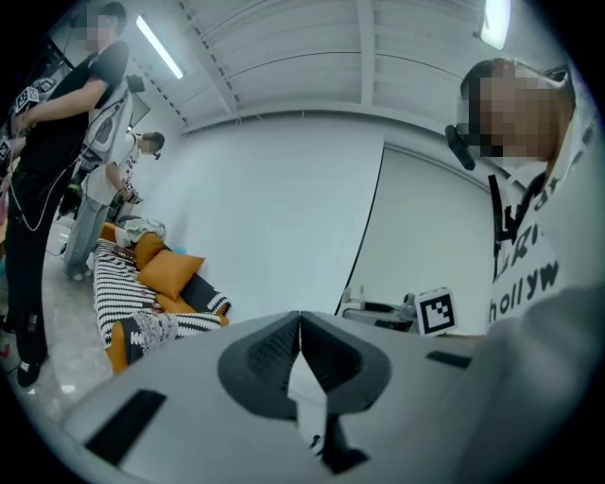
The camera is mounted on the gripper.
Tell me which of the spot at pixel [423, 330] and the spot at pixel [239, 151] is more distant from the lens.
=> the spot at pixel [239, 151]
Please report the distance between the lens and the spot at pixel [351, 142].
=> 1118 millimeters
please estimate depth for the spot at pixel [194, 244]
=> 1138 millimeters
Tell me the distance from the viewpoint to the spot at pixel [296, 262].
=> 878 millimeters
